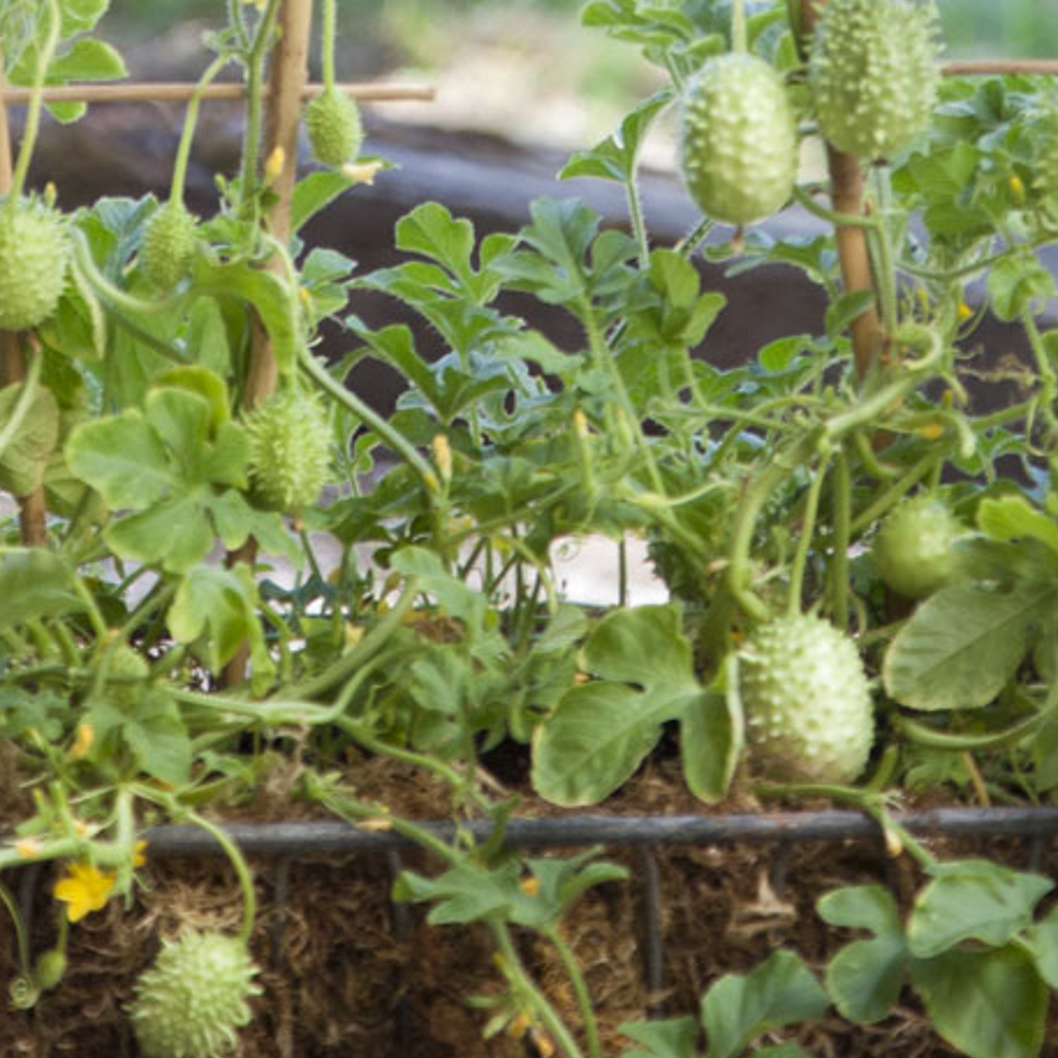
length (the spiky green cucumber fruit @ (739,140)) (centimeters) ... 4.7
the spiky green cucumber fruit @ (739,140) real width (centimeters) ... 3.2
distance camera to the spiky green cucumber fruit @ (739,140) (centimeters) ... 108.7
